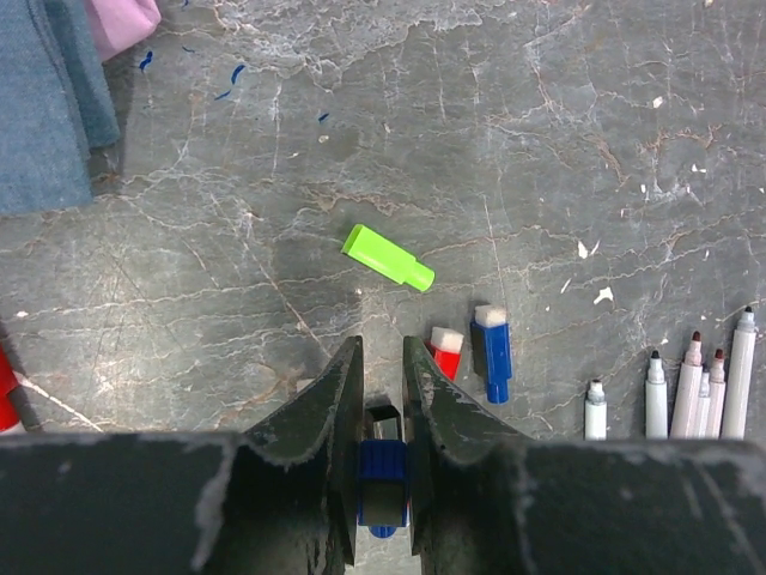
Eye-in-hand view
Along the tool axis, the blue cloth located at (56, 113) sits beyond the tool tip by 31mm.
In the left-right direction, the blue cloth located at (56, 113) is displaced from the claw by 84mm to the left.
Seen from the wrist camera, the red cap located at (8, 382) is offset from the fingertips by 118mm to the left.
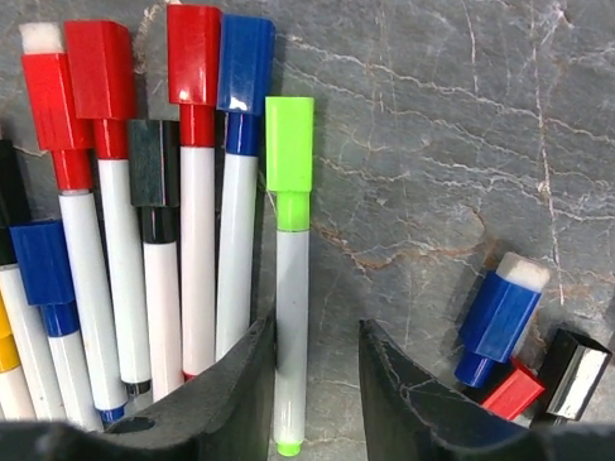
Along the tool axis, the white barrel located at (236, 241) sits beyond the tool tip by 14mm.
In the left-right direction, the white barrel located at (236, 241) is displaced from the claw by 22mm to the left.
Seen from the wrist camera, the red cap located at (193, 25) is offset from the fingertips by 29mm to the left.
